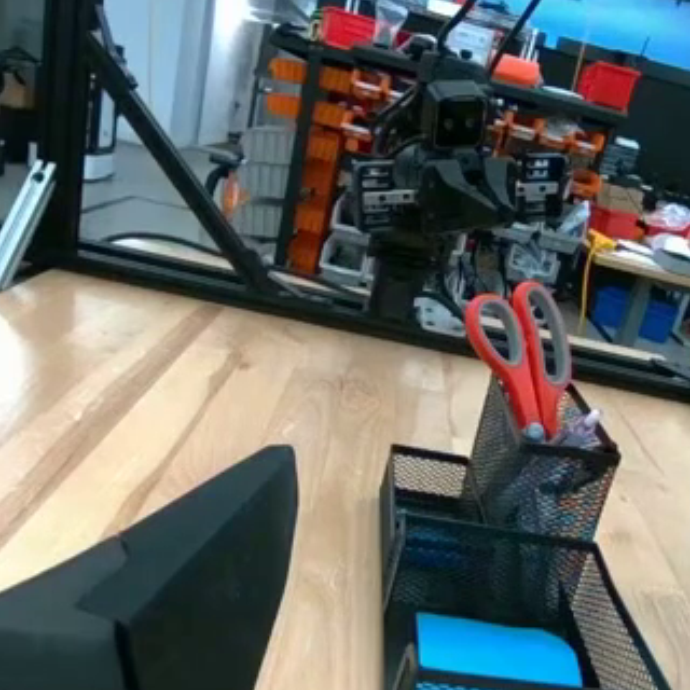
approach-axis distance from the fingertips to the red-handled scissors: 271 mm.
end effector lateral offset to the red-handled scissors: Right 51 mm.
